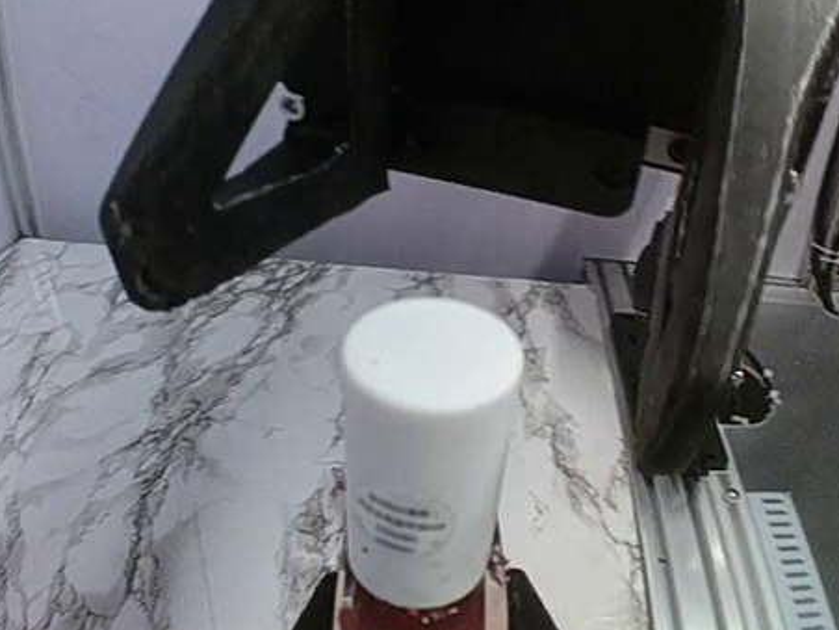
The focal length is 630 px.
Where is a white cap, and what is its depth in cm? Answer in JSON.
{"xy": [429, 363], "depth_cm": 5.2}
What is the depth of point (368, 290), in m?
0.620
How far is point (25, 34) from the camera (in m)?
0.626
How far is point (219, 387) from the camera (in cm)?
48.5
